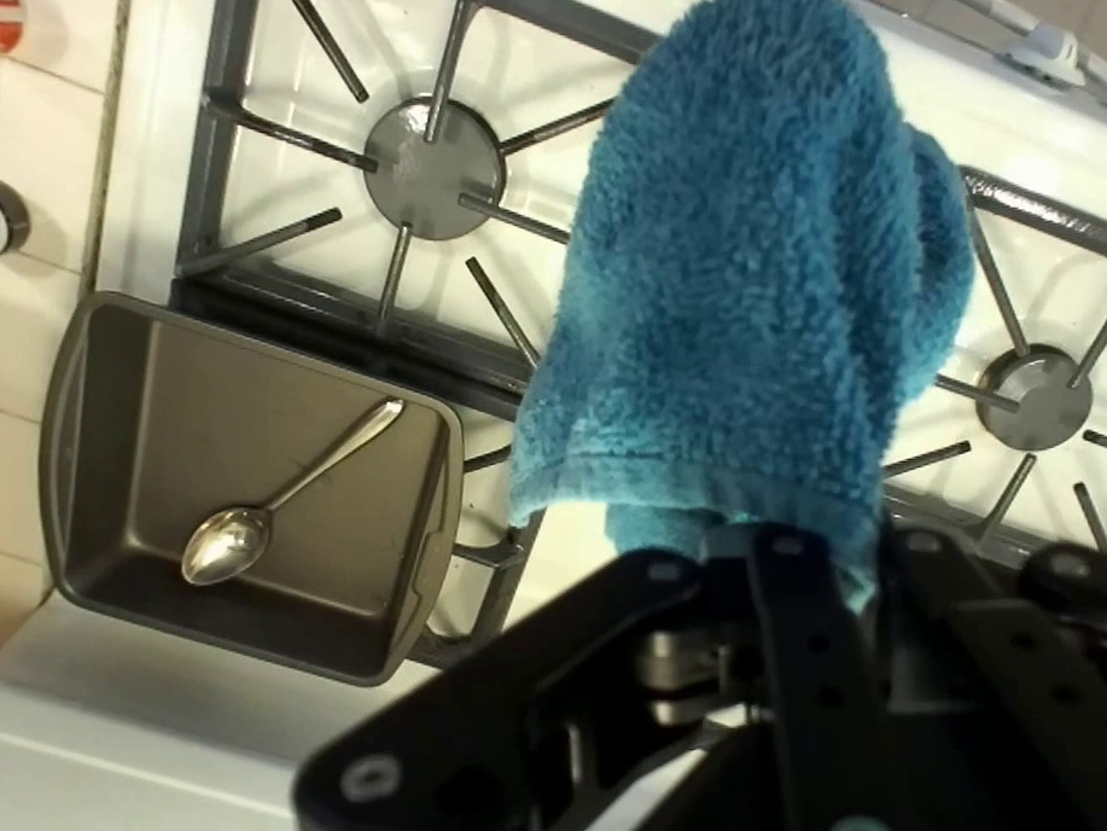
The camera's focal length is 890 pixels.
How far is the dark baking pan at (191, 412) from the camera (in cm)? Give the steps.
Actual size: about 24.3 cm
Opposite edges: (43, 433), (451, 552)
Apparent size = sqrt((451 - 43)^2 + (552 - 433)^2) = 425 px
Depth = focal length * actual size / apparent size = 890 * 24.3 / 425 = 50.9 cm
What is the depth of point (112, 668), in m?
0.601
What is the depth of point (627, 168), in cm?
14.9
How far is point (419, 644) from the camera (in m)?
0.648
